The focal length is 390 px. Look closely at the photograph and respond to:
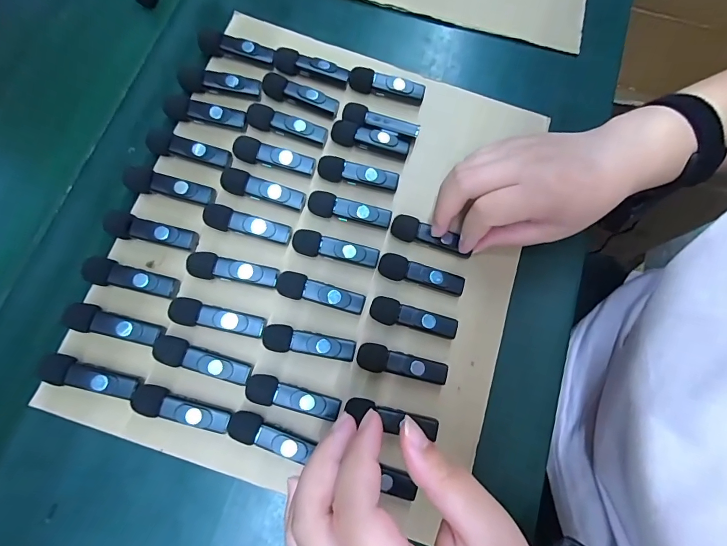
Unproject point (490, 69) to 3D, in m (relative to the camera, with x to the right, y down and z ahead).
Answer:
(0.116, -0.186, 0.357)

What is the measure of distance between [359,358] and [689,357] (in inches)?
7.70

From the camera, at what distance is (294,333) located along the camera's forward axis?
276mm

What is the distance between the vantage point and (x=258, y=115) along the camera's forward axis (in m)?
0.32

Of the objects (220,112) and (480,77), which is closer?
(220,112)

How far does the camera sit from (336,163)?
1.019 ft

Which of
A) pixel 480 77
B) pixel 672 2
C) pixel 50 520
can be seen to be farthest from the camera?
pixel 672 2

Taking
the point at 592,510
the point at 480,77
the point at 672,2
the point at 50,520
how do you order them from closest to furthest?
the point at 50,520, the point at 592,510, the point at 480,77, the point at 672,2

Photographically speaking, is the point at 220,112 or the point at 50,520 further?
the point at 220,112

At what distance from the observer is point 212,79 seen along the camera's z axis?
1.037 ft

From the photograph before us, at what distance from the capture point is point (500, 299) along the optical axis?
307 mm

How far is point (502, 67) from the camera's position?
359mm

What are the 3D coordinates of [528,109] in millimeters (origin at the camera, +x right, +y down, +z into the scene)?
(146, -145, 347)

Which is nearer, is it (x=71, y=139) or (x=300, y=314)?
(x=300, y=314)

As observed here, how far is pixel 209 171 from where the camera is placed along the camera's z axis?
0.31 meters

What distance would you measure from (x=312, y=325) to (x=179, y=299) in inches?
3.74

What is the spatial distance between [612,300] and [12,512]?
0.50m

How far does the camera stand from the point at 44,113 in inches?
12.88

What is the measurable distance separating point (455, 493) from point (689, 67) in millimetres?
962

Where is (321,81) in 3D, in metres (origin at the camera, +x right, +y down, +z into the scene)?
(-0.036, -0.164, 0.334)

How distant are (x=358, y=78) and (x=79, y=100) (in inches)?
9.34

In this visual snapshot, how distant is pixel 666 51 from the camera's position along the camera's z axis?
0.73 metres

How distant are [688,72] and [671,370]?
2.708ft
